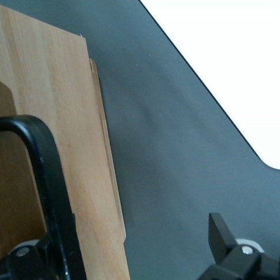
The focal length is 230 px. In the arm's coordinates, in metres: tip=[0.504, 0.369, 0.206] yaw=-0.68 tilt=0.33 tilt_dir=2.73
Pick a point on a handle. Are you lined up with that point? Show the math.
Handle: at (53, 187)
Going straight down, the gripper lands at: (192, 144)
Gap right in the picture ≈ -0.020 m
Gap up in the picture ≈ 0.043 m, after correcting for the viewing angle (in raw pixels, the point is below the landing spot)
Picture right, in the arm's axes = (cos(yaw), sin(yaw)) = (cos(-0.68), sin(-0.68)) = (0.778, -0.629)
Picture up, in the arm's axes = (-sin(yaw), cos(yaw)) = (0.629, 0.778)
Move = gap right · picture right + gap up · picture up = -0.020 · (0.778, -0.629) + 0.043 · (0.629, 0.778) = (0.011, 0.046) m
New position = tip + move = (0.504, 0.369) + (0.011, 0.046) = (0.515, 0.415) m
Length of the move = √(0.011² + 0.046²) = 0.047 m
Lined up (within 0.02 m)? 0.047 ≥ 0.02, so no
